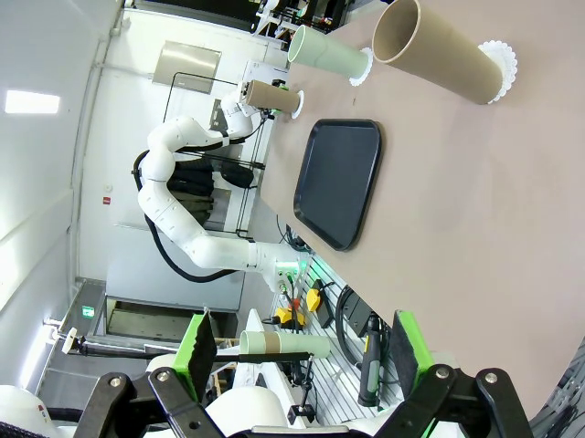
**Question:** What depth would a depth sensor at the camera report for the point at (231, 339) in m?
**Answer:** 3.66 metres

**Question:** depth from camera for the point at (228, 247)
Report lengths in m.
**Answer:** 1.07 metres

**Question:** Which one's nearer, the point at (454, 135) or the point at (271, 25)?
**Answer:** The point at (454, 135)

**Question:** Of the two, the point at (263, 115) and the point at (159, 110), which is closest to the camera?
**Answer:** The point at (263, 115)

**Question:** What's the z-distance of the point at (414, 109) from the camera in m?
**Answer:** 0.50 metres

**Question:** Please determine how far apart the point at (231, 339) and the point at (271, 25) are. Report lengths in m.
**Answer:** 3.62 metres

